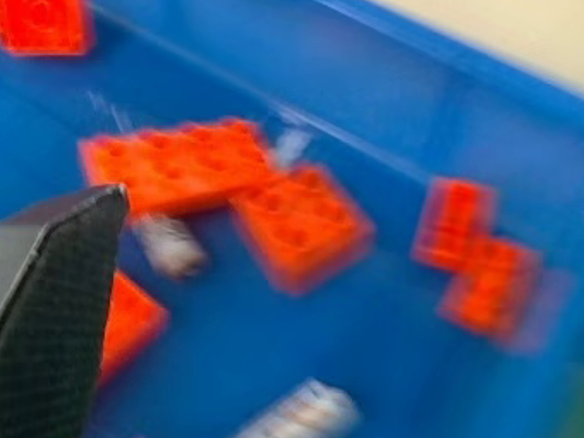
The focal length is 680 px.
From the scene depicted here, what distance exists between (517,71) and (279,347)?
109 millimetres

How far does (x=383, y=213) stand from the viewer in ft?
0.770

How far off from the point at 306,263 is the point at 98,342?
0.134 meters

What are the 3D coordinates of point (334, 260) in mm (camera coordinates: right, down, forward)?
(14, 13, 224)

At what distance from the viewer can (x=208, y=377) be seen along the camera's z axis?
0.205m

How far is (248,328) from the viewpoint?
21.3 cm

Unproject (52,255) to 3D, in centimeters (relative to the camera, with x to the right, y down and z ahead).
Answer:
(-2.6, 0.4, 7.3)

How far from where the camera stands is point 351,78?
23.1 centimetres

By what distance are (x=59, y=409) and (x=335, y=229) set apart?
153mm

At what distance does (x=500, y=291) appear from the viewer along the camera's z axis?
0.698 feet

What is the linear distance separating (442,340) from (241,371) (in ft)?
0.203

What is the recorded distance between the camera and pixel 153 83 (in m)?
0.262

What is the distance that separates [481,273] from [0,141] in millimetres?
177

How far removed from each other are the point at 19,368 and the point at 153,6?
0.734 feet

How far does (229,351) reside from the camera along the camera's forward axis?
20.9 cm

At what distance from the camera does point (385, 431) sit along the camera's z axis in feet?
0.653

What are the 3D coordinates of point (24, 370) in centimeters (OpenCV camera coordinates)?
(-2.6, 1.5, 6.6)

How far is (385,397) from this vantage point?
0.204 m
